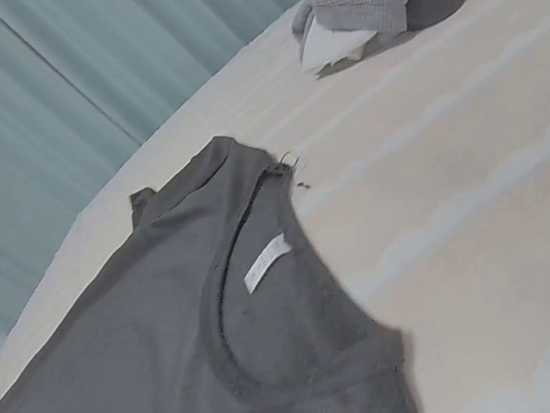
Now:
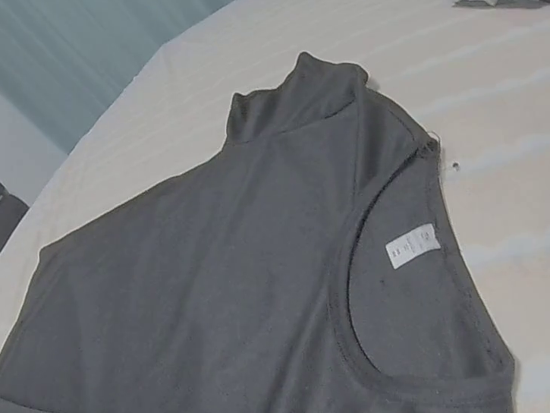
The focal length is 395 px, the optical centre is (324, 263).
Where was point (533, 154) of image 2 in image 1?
[465, 227]
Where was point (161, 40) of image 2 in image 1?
[80, 208]
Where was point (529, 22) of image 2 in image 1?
[406, 55]
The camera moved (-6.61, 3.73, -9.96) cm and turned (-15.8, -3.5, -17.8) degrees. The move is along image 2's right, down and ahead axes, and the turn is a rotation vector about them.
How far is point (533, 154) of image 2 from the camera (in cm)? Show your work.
In image 1: (465, 227)
Lens distortion: too large to triangulate
Depth by eye ≈ 23.4 cm
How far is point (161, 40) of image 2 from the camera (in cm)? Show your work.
In image 1: (80, 208)
Lens distortion: too large to triangulate
Depth by eye ≈ 159.6 cm
